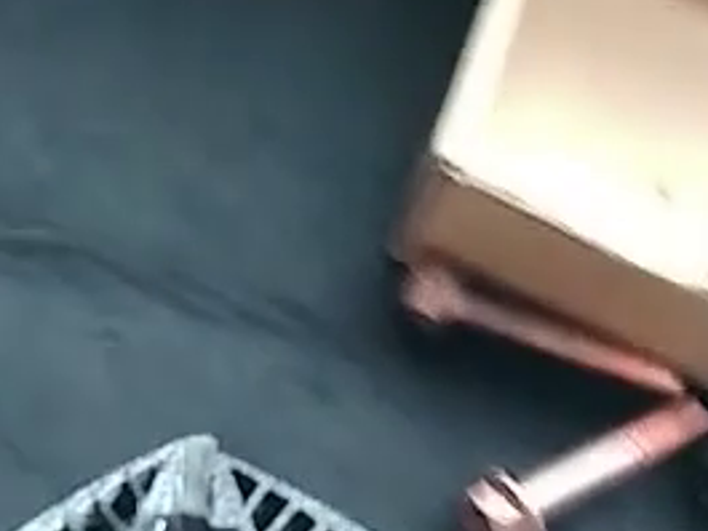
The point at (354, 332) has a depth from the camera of 30.0 centimetres.
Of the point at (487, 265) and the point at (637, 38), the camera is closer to the point at (487, 265).
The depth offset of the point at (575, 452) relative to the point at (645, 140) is -6.6 centimetres.
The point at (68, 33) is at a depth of 32.2 centimetres.
